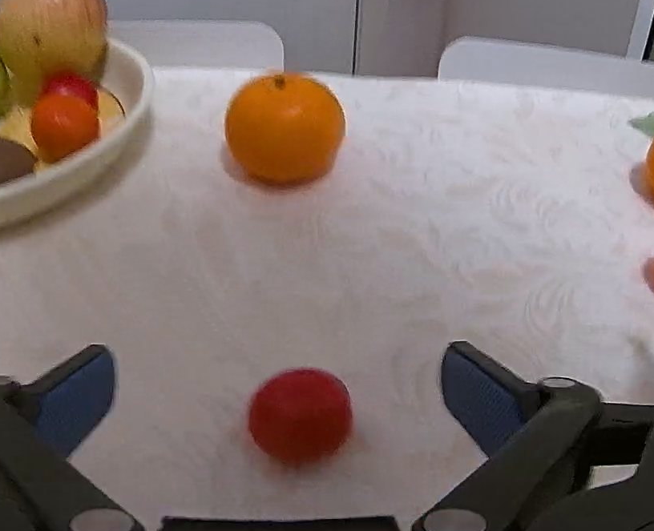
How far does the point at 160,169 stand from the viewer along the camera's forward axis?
1.009 feet

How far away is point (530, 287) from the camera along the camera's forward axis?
0.257 m

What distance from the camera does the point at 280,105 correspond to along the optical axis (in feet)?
0.912

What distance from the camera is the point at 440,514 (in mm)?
66

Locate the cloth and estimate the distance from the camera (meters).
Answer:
[408,239], 0.277 meters

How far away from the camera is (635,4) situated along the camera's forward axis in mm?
415

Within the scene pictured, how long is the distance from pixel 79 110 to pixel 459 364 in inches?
9.54

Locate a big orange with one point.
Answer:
(284,127)

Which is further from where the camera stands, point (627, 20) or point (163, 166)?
point (627, 20)

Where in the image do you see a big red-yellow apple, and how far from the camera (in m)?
[51,27], 0.292 m

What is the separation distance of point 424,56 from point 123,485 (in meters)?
1.260

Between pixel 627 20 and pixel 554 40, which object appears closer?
pixel 627 20

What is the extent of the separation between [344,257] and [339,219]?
0.027 meters

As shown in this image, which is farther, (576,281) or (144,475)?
(576,281)

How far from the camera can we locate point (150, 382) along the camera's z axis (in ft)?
0.693

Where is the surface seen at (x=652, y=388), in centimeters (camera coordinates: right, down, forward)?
(13.4, 5.2, 21.7)

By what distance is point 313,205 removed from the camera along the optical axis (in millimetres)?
292

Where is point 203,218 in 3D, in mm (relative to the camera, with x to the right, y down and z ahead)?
(-59, -22, 281)

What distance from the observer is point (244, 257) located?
0.860 ft

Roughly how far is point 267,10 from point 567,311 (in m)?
1.139

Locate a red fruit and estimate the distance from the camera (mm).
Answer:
(300,416), 179 mm
